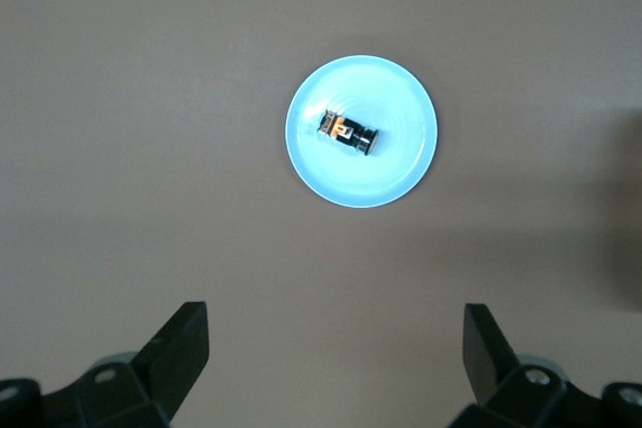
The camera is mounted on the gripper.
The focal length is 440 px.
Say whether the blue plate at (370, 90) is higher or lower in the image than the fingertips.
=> higher
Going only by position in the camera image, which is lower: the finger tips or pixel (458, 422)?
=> pixel (458, 422)
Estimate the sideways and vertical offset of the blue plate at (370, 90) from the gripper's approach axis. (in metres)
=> 0.020 right, 0.119 up
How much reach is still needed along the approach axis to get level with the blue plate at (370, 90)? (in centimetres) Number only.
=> 38.9
